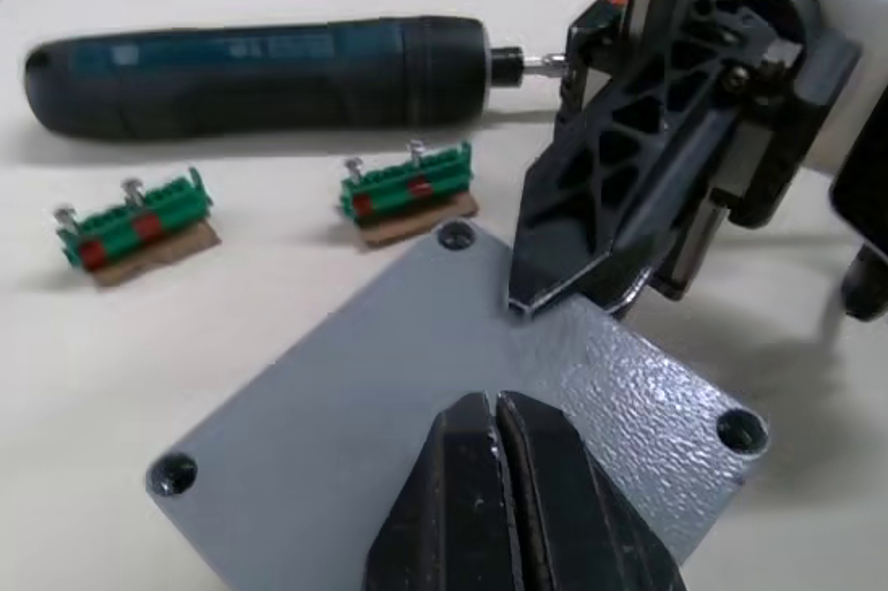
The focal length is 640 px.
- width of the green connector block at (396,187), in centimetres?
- Close to 1.3 centimetres.
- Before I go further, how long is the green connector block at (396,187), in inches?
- I'd put the green connector block at (396,187) at 1.8 inches.
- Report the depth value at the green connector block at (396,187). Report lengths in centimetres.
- That's 21.4 centimetres.
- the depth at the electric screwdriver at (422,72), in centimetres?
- It's about 23.2 centimetres away.
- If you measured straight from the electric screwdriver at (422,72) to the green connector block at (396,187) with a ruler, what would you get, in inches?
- I'd say 2.0 inches.
